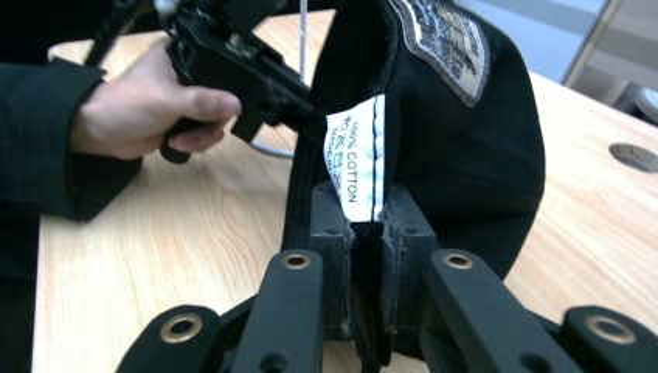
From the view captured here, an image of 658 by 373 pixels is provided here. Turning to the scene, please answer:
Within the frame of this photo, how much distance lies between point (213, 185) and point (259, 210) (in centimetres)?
5.0

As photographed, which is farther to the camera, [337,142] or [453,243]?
[453,243]

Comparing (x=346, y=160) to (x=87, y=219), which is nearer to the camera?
(x=346, y=160)

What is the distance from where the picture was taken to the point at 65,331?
0.619 feet

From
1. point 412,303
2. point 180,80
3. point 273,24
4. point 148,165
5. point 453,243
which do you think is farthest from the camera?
point 273,24

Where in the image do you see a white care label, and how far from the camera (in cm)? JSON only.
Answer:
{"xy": [357, 159], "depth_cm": 9.0}

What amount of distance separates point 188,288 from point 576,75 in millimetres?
1499

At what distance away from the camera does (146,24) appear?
0.580 metres

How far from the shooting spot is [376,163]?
89 millimetres

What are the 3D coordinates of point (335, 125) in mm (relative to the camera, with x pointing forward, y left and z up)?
(94, -2, 17)

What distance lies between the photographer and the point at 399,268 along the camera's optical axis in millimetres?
76

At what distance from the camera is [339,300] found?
79 mm

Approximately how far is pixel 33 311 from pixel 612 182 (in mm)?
472

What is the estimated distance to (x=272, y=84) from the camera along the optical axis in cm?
21.1

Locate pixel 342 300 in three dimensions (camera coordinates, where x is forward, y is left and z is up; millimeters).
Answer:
(79, -3, -27)

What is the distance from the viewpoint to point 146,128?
0.216 metres

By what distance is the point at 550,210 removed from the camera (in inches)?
10.91

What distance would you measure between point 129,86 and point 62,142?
5.5 cm
